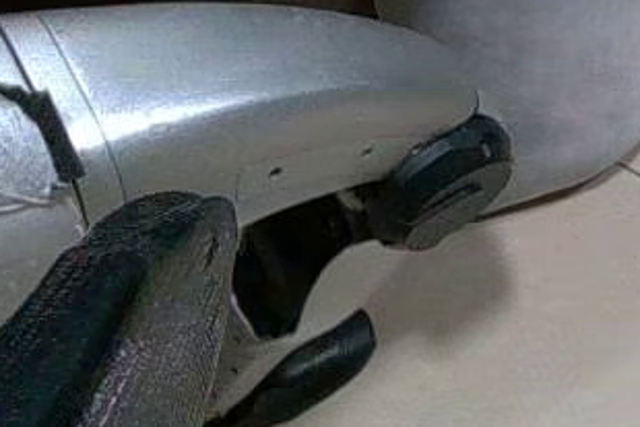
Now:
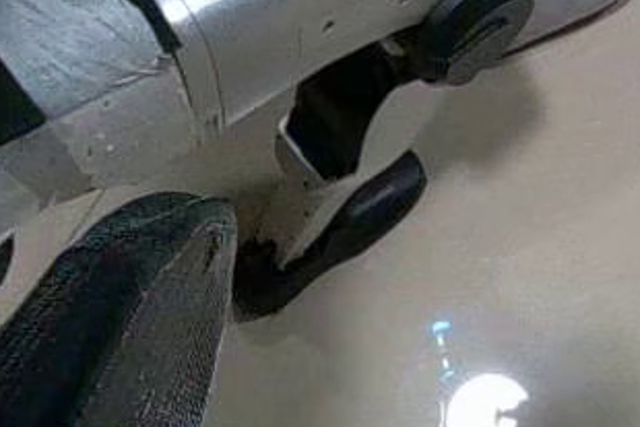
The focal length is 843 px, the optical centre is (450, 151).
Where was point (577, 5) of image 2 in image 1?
[555, 176]
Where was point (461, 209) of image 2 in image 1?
[411, 381]
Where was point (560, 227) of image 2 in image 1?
[517, 414]
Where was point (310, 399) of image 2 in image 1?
out of view
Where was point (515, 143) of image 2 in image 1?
[477, 314]
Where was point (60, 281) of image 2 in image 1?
on the gripper
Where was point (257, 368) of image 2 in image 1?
out of view
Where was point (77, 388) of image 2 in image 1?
on the gripper
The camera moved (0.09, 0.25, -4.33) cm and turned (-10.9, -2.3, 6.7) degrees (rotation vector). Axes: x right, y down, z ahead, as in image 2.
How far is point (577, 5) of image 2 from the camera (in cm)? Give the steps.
Match in image 1: (555, 176)
Lens distortion: small
With the camera's turn undone = (555, 176) rotated by (10.9, 2.3, -6.7) degrees = (584, 0)
Parallax in x = 584 - 577 = 7 px, too small to triangulate
Estimated depth ~ 70.1 cm
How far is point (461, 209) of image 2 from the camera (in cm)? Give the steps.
Match in image 1: (411, 381)
Lens distortion: small
With the camera's turn undone = (411, 381) rotated by (10.9, 2.3, -6.7) degrees = (463, 216)
Parallax in y = 216 - 209 = 7 px, too small to triangulate
Estimated depth ~ 69.9 cm
